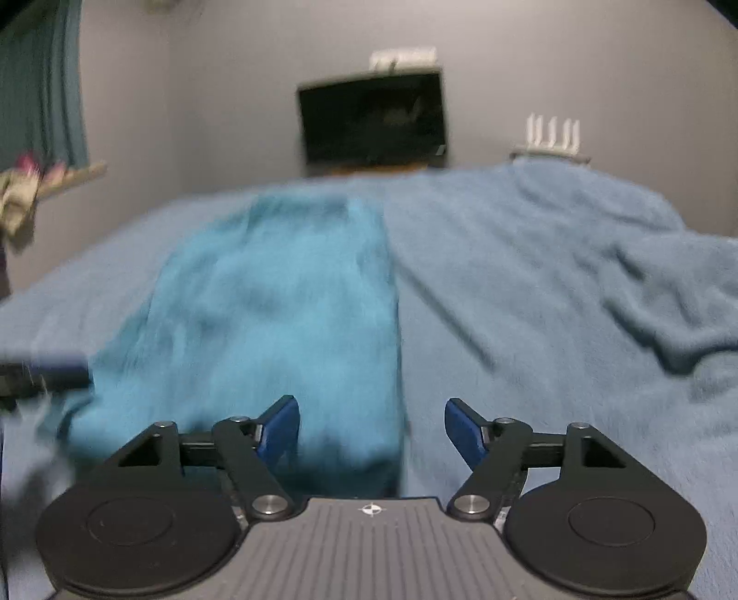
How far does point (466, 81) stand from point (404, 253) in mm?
1737

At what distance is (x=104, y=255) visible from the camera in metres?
0.802

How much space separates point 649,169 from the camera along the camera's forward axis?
57.41 inches

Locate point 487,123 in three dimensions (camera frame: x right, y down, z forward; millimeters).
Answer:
(674, -1137, 1696)

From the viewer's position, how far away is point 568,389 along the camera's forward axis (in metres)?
0.259

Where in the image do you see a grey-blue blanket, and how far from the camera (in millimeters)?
(554,300), 373 millimeters

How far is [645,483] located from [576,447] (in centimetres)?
2.3

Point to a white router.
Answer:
[551,134]

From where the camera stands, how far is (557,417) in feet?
0.776

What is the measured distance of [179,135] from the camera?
2128 millimetres

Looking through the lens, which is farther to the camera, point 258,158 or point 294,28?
point 258,158

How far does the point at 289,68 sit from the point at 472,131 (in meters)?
1.263

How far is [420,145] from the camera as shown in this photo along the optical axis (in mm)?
1782

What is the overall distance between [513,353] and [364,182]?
85.9 cm

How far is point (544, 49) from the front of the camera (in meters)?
1.334

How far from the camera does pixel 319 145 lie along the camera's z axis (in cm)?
190.5

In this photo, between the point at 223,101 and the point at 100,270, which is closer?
the point at 100,270

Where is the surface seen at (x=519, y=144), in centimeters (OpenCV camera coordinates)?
(86.1, -102.1, 169.9)

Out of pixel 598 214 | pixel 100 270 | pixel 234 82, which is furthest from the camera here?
pixel 234 82
